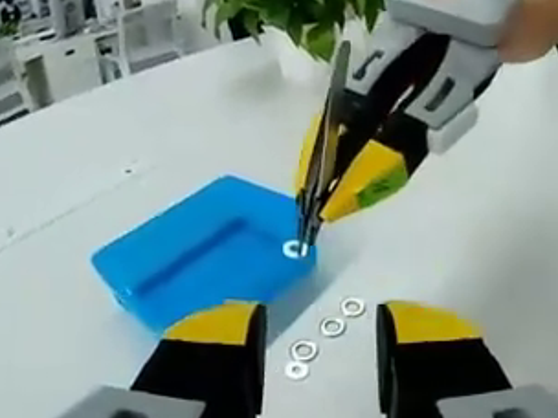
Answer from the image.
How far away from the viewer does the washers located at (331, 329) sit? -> Close to 28.4 centimeters.
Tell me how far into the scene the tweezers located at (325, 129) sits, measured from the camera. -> I'd say 19.7 centimeters.
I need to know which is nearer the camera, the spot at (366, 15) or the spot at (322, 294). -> Should be the spot at (322, 294).
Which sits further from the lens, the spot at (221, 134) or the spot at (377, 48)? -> It's the spot at (221, 134).
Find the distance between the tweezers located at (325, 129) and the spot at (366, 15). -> Roughly 59.3 centimeters.
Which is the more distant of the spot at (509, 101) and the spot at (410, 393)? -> Looks like the spot at (509, 101).
